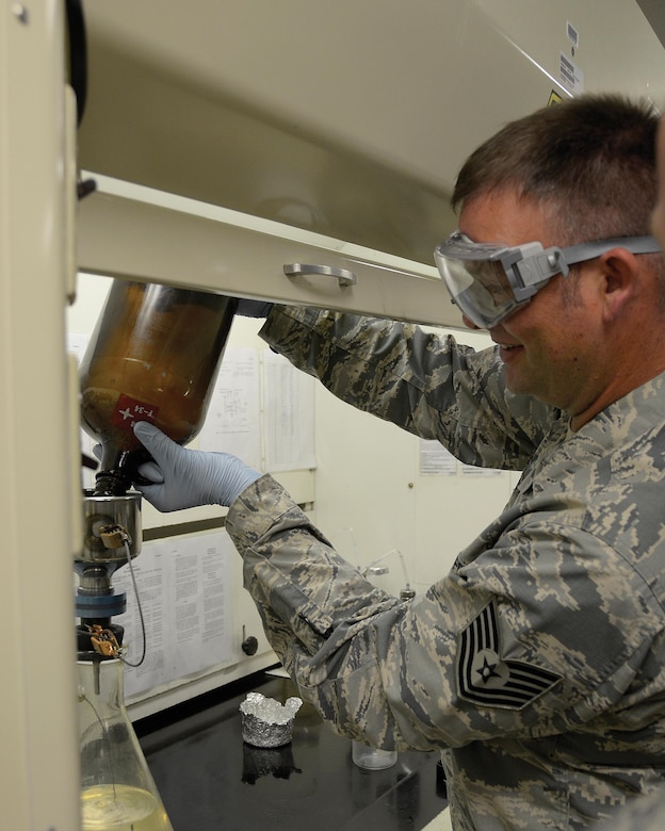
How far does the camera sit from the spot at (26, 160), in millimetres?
694 millimetres
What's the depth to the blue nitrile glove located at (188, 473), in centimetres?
122.8 centimetres
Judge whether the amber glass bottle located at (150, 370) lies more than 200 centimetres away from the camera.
no
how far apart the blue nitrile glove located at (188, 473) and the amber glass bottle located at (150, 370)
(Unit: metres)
0.157 metres
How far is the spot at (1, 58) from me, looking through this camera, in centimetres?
69.0 centimetres
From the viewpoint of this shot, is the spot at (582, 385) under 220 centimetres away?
yes
